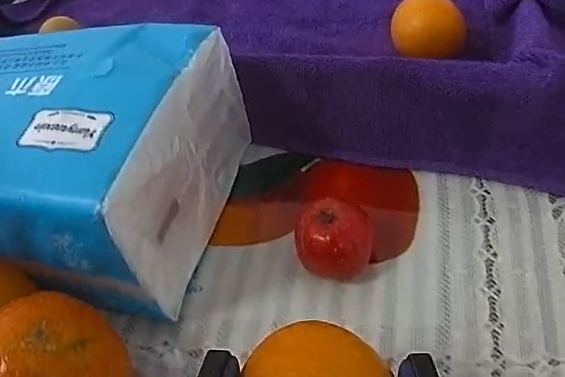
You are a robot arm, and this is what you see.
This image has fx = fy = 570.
Operator: Rotate this image 180 degrees: would the small red fruit seen at (335,234) then appear lower than the blue tissue pack?
Robot: no
Operator: If the wrist camera were rolled a half turn about its viewing axis before the shot, which side of the small red fruit seen at (335,234) would the blue tissue pack appear on, right or left?
Robot: right
Operator: Reading the picture as a north-up map, is the small red fruit seen at (335,234) further north than the blue tissue pack?
Robot: no
Operator: Turning the picture a quarter turn clockwise, is the blue tissue pack then above or below the small red fruit seen at (335,234)?
Robot: above
